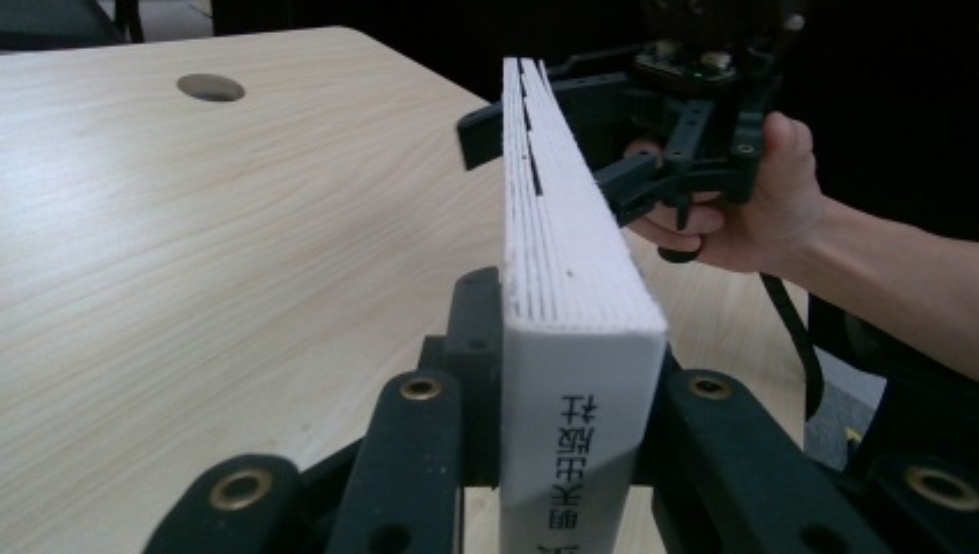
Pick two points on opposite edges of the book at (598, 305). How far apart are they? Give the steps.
Actual span ≈ 1.9 cm
Edge pixels: (505, 305), (657, 306)
Apparent span = √((657 - 505)² + (306 - 305)²) = 152 px
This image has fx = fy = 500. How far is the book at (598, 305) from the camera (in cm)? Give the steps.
Depth = focal length · actual span / apparent span = 500 · 1.9 / 152 = 6.2 cm
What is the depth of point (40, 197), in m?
0.271
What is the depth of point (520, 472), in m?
0.070
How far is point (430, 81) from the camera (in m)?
0.571
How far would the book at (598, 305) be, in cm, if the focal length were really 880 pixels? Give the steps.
Depth = focal length · actual span / apparent span = 880 · 1.9 / 152 = 11.0 cm
